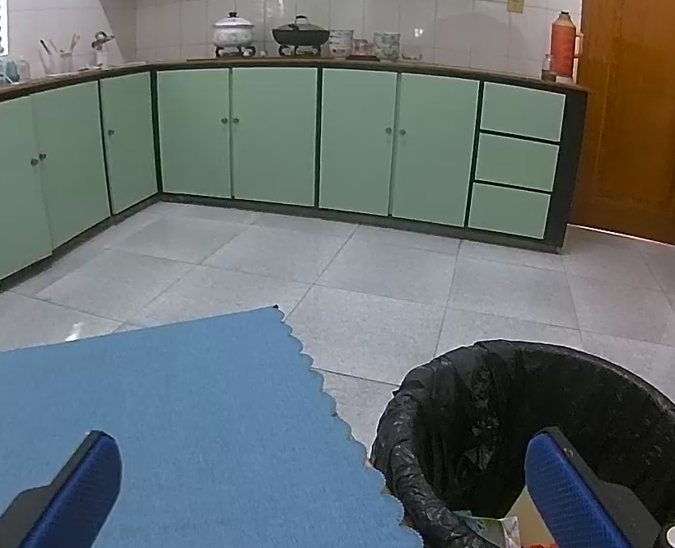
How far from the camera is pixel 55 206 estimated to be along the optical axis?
186.6 centimetres

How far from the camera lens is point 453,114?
6.662 feet

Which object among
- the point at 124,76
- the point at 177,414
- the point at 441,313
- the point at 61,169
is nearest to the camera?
the point at 177,414

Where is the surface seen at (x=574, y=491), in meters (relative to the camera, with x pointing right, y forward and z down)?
(0.047, 0.085, 0.042)

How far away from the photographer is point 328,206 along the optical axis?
237.9cm

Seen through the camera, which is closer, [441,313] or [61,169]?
[441,313]

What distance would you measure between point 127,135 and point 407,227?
142.3 cm

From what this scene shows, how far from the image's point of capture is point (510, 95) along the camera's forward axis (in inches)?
75.62

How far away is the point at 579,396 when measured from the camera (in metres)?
0.55

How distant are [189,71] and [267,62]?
16.52 inches

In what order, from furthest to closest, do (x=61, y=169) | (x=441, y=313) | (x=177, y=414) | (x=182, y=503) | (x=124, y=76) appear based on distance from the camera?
(x=124, y=76) > (x=61, y=169) > (x=441, y=313) > (x=177, y=414) > (x=182, y=503)

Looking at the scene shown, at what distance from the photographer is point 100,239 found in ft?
7.07

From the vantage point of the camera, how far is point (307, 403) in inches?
19.26

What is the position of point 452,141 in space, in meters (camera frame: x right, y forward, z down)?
(0.493, 2.079, -0.570)

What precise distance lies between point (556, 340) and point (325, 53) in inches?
66.16

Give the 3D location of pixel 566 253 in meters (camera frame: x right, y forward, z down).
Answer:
(1.060, 2.169, -0.102)

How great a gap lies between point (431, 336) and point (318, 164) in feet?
3.65

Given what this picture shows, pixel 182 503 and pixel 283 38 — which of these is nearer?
pixel 182 503

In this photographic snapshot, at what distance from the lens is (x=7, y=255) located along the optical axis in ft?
5.42

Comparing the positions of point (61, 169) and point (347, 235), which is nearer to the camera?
point (61, 169)

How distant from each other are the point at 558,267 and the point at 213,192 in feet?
5.60

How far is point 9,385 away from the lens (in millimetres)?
474

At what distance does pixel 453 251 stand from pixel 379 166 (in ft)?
1.66
